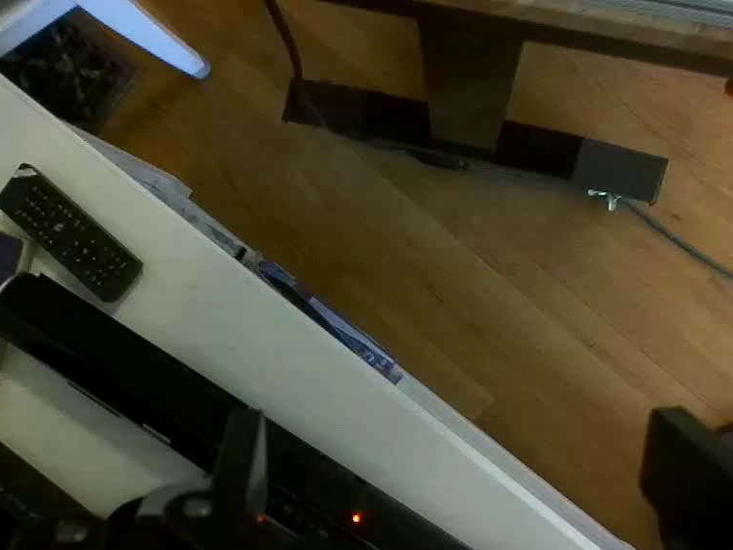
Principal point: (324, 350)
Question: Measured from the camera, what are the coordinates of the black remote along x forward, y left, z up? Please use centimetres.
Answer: (72.6, 29.9, 15.4)

